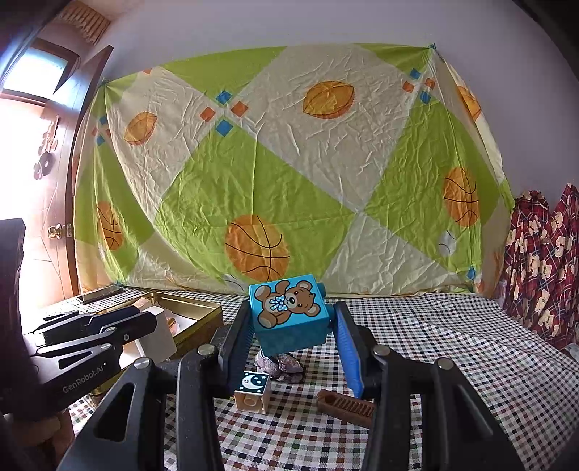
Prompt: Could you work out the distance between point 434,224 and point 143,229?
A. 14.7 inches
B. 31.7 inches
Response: B

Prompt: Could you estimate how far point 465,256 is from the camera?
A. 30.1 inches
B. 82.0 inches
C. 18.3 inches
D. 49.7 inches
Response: C

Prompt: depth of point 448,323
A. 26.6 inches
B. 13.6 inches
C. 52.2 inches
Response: B

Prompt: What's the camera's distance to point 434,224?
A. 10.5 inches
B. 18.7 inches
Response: B

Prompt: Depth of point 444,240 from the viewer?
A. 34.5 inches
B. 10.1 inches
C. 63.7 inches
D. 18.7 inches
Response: D

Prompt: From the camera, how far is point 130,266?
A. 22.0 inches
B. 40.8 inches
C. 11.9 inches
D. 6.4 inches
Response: A

